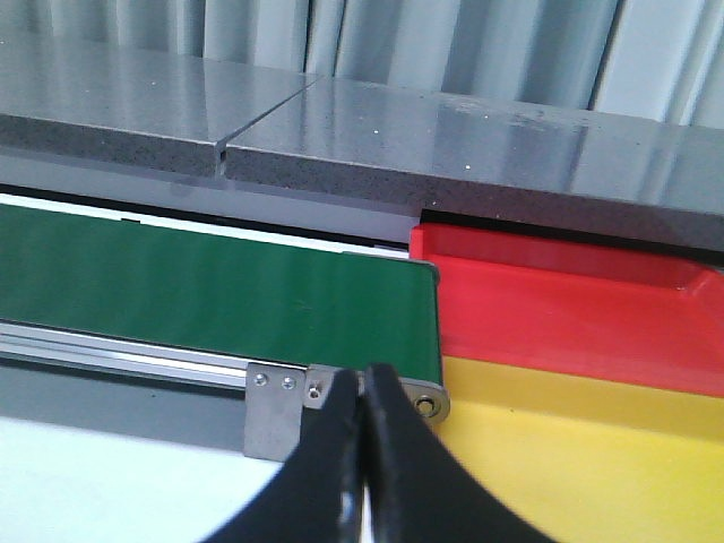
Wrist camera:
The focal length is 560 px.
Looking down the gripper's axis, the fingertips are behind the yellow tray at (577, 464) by 7.5 inches.
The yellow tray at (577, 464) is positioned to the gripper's right.
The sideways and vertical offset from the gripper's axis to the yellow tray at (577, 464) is 5.3 inches right and 7.0 inches down.
